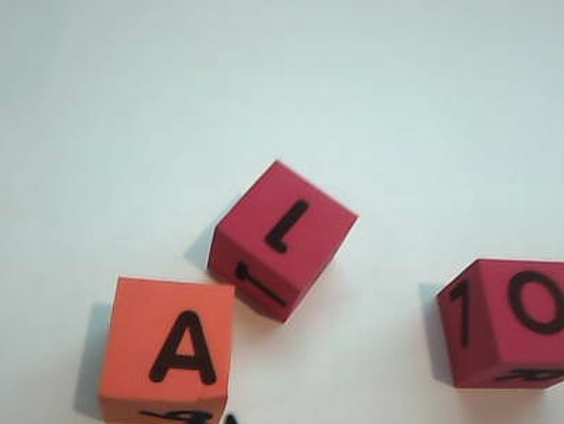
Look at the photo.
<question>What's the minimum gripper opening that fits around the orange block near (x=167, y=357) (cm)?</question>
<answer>5.0 cm</answer>
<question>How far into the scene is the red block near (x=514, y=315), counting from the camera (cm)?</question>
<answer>29.5 cm</answer>
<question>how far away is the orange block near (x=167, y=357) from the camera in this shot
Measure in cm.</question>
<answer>26.0 cm</answer>
